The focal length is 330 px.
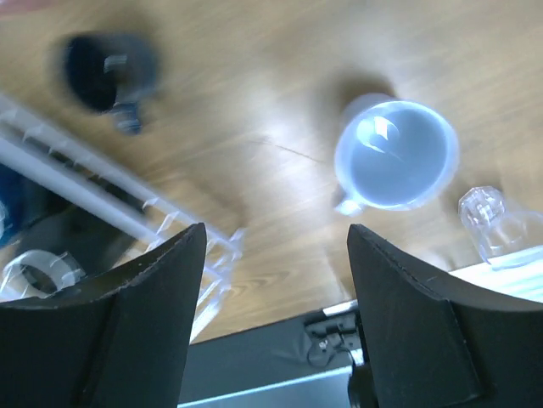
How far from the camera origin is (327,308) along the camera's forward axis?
1.467 feet

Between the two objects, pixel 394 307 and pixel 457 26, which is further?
pixel 457 26

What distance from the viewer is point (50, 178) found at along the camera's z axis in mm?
299

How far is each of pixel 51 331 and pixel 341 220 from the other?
358 millimetres

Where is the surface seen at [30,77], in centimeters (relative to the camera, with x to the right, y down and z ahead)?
(-25.2, -13.9, 33.7)

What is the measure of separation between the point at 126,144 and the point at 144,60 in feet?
0.310

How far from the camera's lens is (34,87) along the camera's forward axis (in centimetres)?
34.1

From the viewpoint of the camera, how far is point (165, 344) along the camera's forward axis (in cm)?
10.3

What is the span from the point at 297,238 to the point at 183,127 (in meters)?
0.182

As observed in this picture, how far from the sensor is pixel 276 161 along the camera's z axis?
0.369 meters

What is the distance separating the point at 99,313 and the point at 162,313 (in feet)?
0.108

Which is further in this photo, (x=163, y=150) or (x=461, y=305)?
(x=163, y=150)

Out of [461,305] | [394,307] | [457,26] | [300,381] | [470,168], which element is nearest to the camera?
[461,305]

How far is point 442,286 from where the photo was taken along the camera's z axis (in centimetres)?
8.2

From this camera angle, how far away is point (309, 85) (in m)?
0.335

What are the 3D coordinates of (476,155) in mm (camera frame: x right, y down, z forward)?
(215, -61, 354)

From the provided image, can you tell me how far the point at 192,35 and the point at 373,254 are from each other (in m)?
0.300

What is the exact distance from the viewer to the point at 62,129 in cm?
36.1

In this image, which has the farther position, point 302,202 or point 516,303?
point 302,202

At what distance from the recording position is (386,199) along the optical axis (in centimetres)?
28.5

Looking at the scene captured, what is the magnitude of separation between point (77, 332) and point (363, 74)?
1.095 ft

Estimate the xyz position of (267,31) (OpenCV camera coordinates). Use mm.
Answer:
(-8, -174, 316)

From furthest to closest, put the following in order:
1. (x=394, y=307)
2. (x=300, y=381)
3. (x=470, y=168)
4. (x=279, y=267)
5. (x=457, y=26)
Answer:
(x=300, y=381) → (x=279, y=267) → (x=470, y=168) → (x=457, y=26) → (x=394, y=307)
